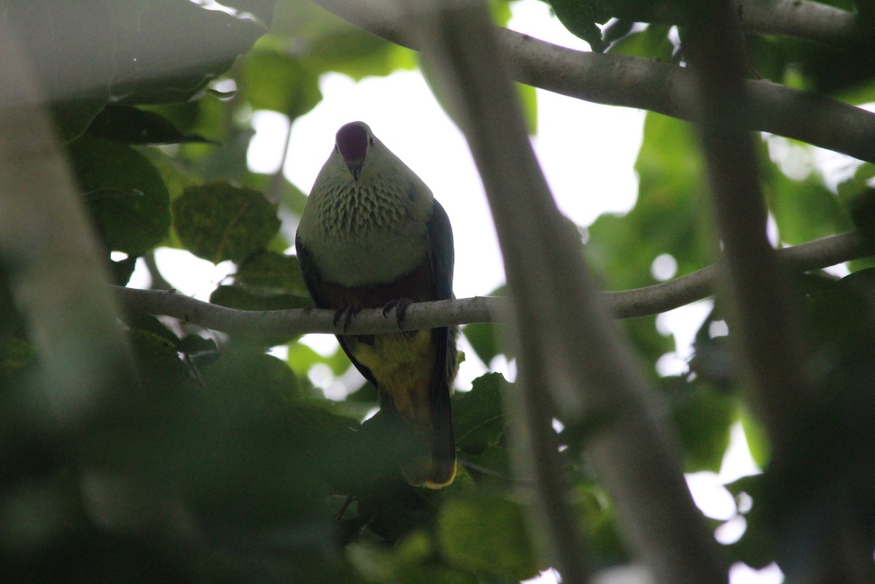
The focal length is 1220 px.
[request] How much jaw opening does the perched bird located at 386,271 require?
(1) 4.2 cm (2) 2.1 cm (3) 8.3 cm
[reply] 3
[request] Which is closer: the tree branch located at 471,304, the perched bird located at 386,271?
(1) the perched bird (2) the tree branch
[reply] 2
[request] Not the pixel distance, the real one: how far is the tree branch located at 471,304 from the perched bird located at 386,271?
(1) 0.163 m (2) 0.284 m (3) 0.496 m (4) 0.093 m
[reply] 1
